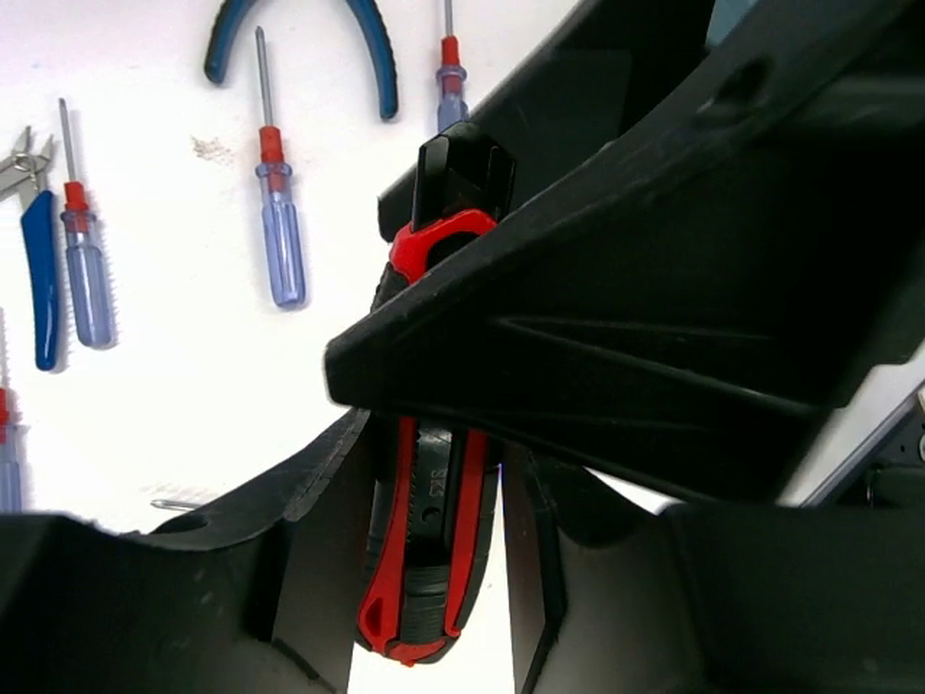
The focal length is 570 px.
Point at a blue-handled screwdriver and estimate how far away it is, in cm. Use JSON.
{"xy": [281, 224], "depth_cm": 31.6}
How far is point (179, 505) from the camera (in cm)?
29.8
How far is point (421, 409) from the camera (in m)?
0.10
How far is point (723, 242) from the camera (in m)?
0.07
